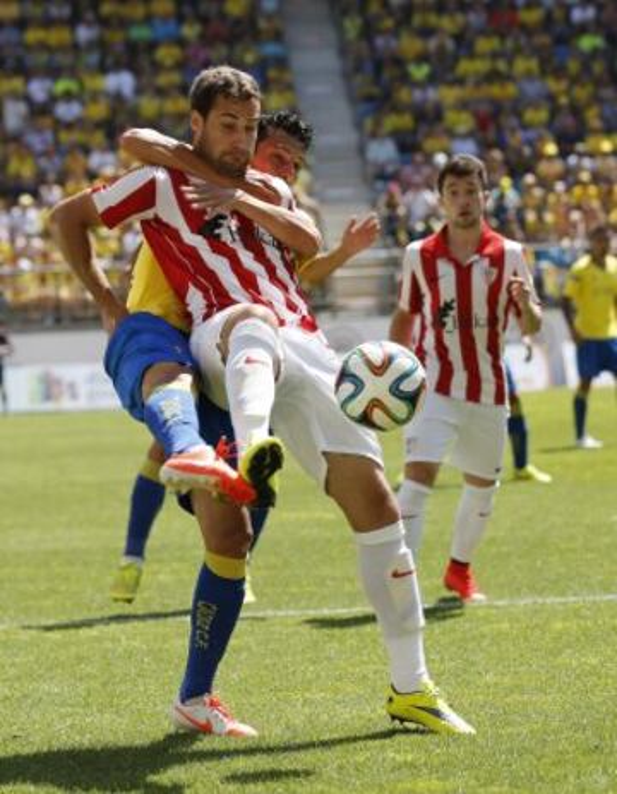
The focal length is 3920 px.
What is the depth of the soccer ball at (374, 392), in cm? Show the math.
Endpoints: (381, 340), (381, 431)
Real span ≈ 28.7 cm
Span in pixels = 431 − 340 = 91 px
Distance from the camera = focal length × real span / span in pixels = 3920 × 28.7 / 91 = 1236.3 cm
